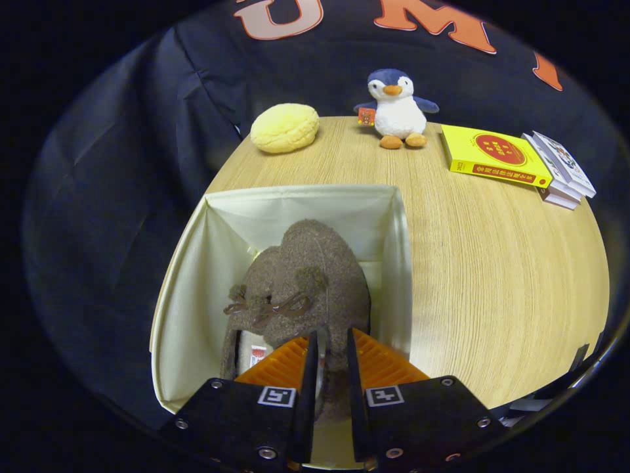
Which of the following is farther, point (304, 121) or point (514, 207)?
point (304, 121)

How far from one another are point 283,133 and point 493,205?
0.470m

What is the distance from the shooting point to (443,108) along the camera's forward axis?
464 mm

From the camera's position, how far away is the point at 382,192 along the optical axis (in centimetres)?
17.3

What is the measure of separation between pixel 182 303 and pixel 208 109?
917mm

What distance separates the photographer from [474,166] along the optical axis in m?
0.332

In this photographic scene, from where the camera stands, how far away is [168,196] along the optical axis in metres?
0.745

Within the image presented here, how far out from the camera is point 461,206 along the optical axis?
325 millimetres

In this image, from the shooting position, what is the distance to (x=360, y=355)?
3.91 inches

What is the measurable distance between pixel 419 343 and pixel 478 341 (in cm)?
9.5

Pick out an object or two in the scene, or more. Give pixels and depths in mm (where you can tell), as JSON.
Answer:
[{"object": "wooden tabletop", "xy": [495, 276], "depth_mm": 247}, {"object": "open box", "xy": [193, 289], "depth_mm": 196}, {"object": "yellow bun-shaped cushion", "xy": [283, 128], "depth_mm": 416}, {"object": "yellow book", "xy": [495, 156], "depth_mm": 313}, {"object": "plush penguin", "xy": [397, 109], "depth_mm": 370}, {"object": "fuzzy brown shoe", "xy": [305, 289]}]

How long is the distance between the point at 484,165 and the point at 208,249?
1.672 ft

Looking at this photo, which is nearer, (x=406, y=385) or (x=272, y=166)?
(x=406, y=385)

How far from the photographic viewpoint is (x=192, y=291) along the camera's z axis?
0.639 feet

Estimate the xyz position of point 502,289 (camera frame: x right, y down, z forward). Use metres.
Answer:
(0.291, 0.092, 0.232)

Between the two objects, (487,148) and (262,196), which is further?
(487,148)

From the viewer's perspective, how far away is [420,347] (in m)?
0.226

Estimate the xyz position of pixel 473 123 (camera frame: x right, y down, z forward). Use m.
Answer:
(0.488, -0.423, 0.450)
